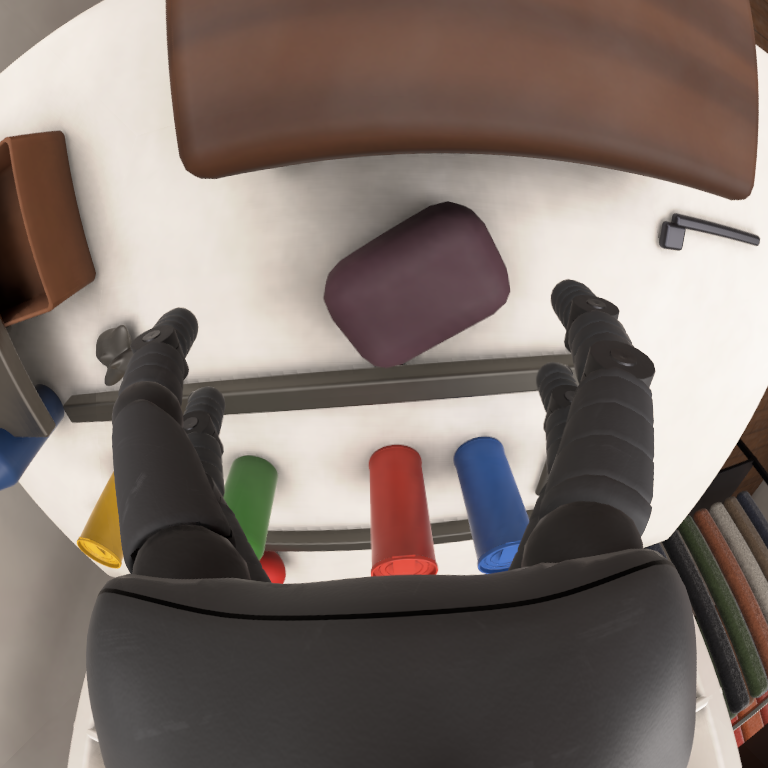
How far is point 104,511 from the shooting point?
23.0 cm

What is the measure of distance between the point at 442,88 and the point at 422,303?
10.0 cm

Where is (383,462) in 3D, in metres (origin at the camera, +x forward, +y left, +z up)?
(0.271, 0.000, -0.059)

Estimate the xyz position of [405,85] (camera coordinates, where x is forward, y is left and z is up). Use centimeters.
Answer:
(7.3, -0.6, 7.7)

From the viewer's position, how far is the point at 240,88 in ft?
0.229

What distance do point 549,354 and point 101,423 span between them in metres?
0.377

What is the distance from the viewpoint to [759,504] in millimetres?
2284

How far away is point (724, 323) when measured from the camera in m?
0.227

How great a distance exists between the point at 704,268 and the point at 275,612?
330 millimetres

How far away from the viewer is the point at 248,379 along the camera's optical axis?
237mm

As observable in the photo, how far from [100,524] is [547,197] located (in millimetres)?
395

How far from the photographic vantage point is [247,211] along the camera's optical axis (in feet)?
0.584

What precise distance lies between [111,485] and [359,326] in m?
0.269

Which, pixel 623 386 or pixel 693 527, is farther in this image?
pixel 693 527

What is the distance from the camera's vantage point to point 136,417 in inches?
2.53

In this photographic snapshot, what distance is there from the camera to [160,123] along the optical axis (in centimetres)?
14.1

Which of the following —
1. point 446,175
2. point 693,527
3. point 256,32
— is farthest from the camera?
point 693,527

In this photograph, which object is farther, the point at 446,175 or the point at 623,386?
the point at 446,175

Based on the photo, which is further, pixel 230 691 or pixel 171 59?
pixel 171 59

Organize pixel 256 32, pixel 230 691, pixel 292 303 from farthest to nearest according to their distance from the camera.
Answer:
pixel 292 303
pixel 256 32
pixel 230 691

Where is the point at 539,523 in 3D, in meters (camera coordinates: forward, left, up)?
(0.050, -0.024, -0.021)

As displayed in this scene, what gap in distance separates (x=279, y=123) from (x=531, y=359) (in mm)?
210

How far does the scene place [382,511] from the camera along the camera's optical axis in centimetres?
23.6
